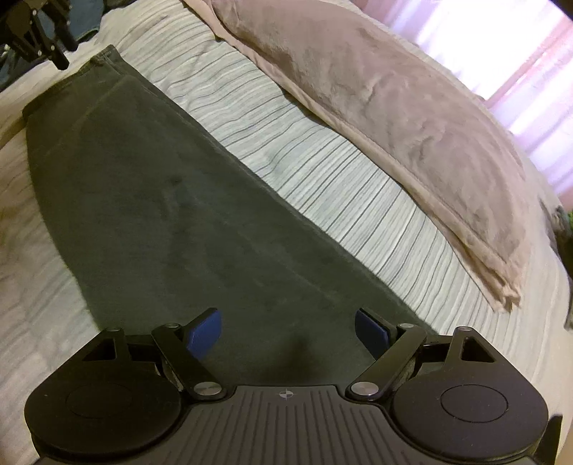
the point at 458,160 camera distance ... 31.9 centimeters
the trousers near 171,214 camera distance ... 22.8 centimeters
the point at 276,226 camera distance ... 25.8 centimeters
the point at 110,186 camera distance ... 22.1 centimeters
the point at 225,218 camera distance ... 24.4 centimeters
